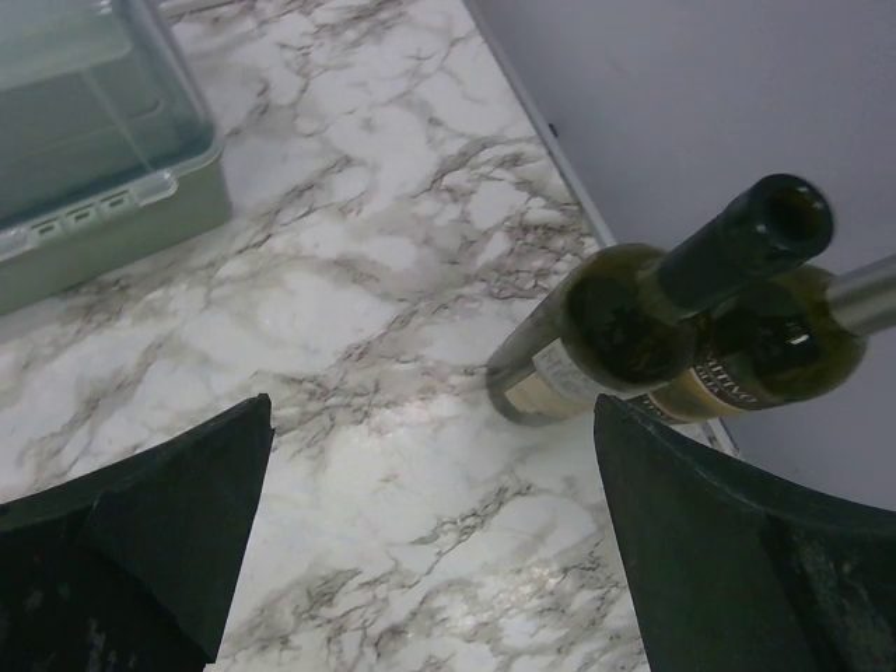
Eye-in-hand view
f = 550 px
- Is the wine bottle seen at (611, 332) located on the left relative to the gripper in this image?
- no
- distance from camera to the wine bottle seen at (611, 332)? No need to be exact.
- roughly 10 in
